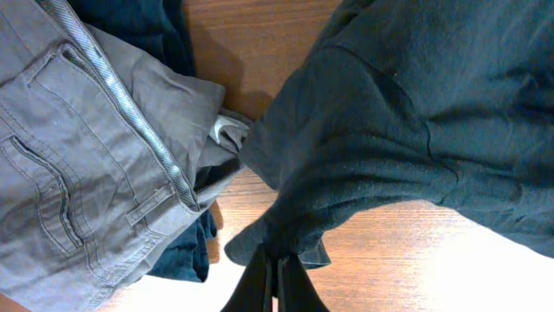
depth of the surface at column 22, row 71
The distance from the camera to the surface at column 22, row 71 is 9.3 inches.
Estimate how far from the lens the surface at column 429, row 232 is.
The depth of the surface at column 429, row 232 is 10.6 inches.
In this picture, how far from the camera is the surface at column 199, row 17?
The distance from the camera to the surface at column 199, row 17 is 10.4 inches.
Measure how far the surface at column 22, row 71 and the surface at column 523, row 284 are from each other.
Between the surface at column 22, row 71 and the surface at column 523, row 284, the distance is 19.1 inches.
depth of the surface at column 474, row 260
The distance from the camera to the surface at column 474, row 260 is 10.5 inches.
